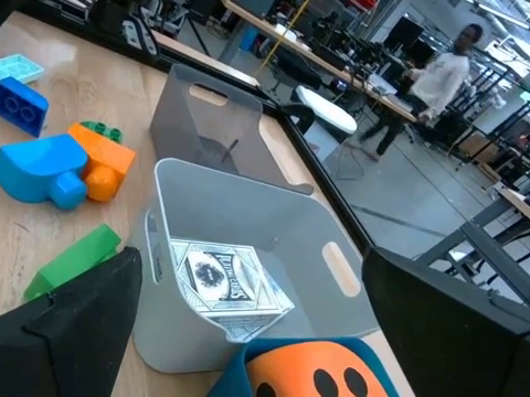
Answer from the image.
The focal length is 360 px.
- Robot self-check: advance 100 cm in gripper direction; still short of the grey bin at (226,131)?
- no
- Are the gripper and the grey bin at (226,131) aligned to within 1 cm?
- no
